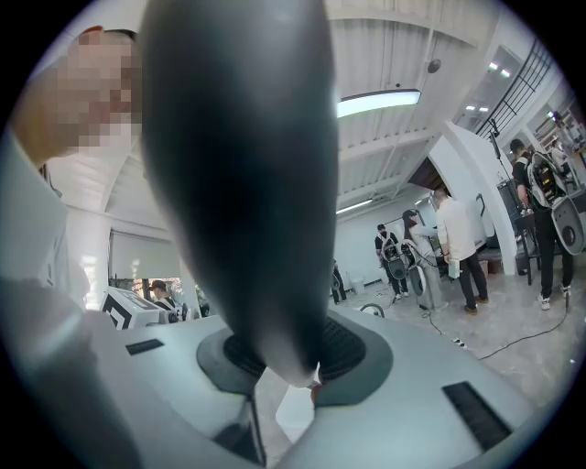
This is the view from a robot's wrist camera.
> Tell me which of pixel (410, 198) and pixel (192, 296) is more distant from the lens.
pixel (410, 198)
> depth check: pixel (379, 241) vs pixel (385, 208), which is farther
pixel (385, 208)
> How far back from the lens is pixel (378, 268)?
4.44 metres
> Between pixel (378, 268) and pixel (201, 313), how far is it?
5.51 metres
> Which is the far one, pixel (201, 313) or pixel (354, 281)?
pixel (354, 281)
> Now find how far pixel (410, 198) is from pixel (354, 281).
3.92 metres
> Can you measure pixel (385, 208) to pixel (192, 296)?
6.56 metres
